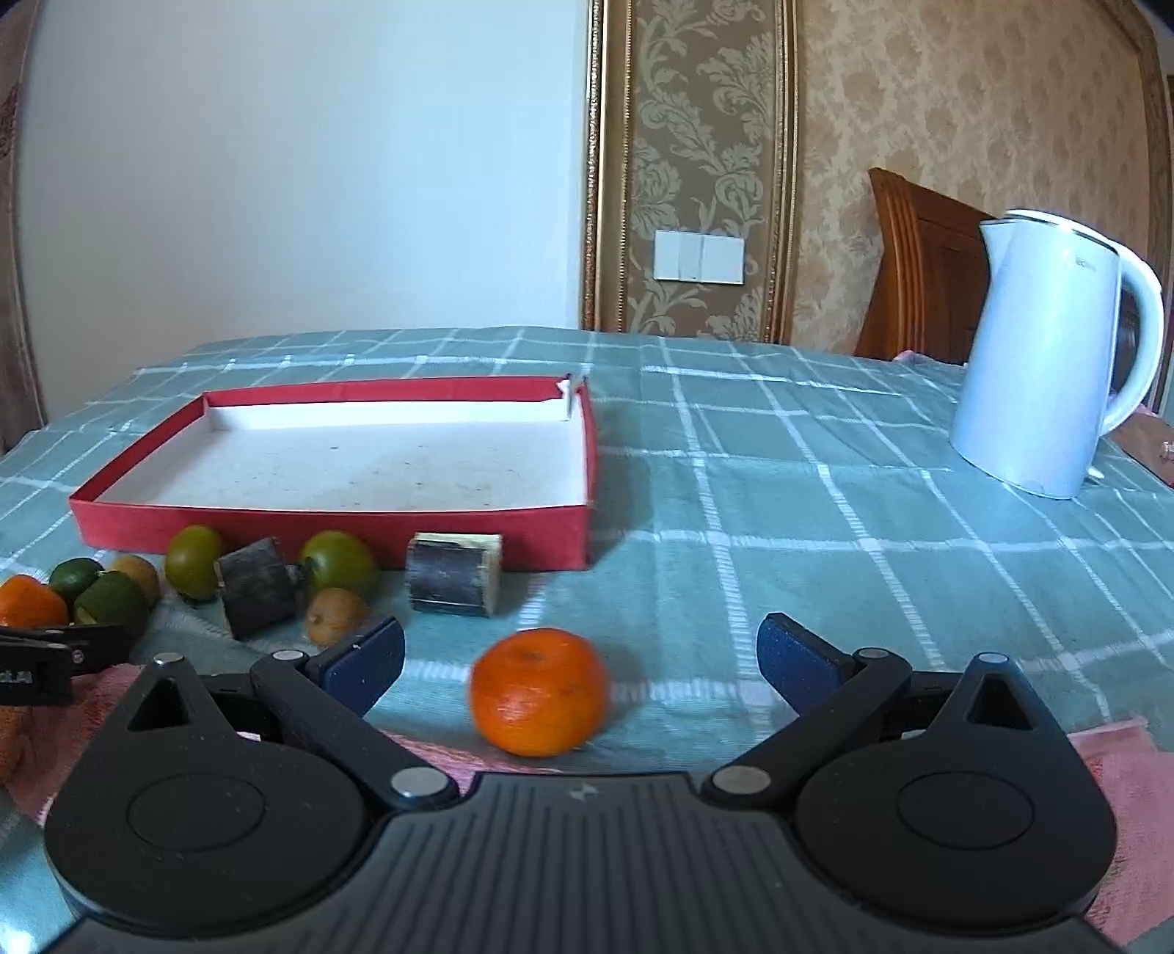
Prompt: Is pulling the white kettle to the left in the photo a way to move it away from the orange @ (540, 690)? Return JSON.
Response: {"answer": "no"}

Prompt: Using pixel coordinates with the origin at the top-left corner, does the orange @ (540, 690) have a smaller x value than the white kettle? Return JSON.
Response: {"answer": "yes"}

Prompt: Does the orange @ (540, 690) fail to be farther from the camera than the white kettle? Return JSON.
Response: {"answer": "yes"}

